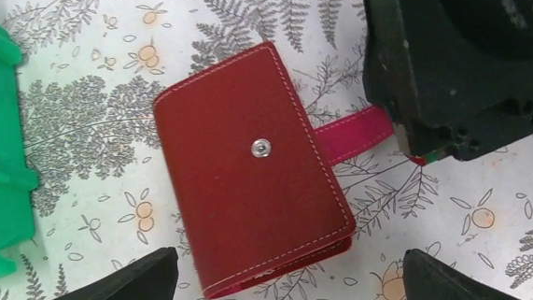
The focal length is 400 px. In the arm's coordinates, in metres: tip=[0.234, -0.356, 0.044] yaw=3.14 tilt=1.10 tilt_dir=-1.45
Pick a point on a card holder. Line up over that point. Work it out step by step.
Card holder: pixel (269, 221)
Where the gripper would land: (304, 262)
Offset right in the image ≈ -0.015 m
Offset up in the image ≈ 0.017 m
Image right, in the arm's axes = (cos(yaw), sin(yaw)) = (cos(3.14), sin(3.14)) = (-1.000, 0.002)
Image up, in the arm's axes = (-sin(yaw), cos(yaw)) = (-0.002, -1.000)
Move = offset right × image right + offset up × image up = -0.015 × (-1.000, 0.002) + 0.017 × (-0.002, -1.000) = (0.015, -0.017) m
Goal = tip + move = (0.234, -0.356) + (0.015, -0.017) = (0.249, -0.373) m
Length of the move = √(0.015² + (-0.017)²) = 0.023 m
Lined up already (within 0.02 m)? 0.023 ≥ 0.02, so no
